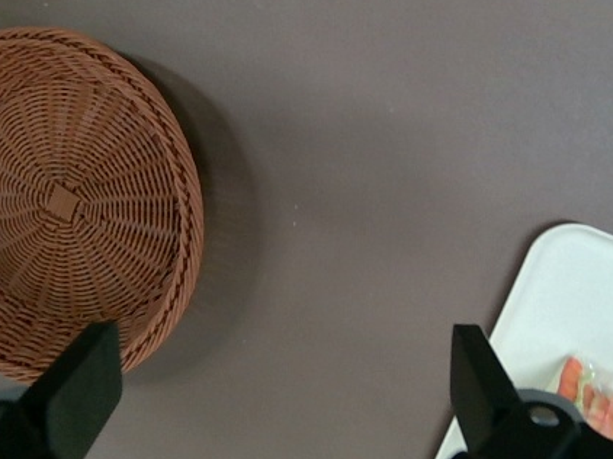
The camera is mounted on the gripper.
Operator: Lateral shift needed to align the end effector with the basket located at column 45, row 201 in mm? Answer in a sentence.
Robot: Lining my fingers up with the basket takes a sideways move of 235 mm left.
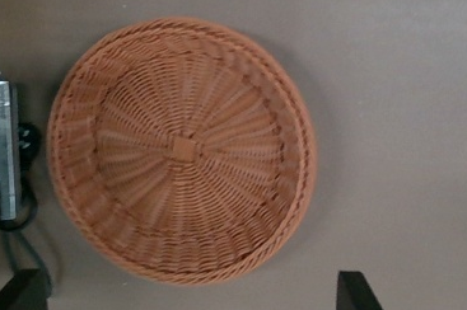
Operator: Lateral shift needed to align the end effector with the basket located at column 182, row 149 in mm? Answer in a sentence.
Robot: Lining my fingers up with the basket located at column 182, row 149 takes a sideways move of 42 mm left.
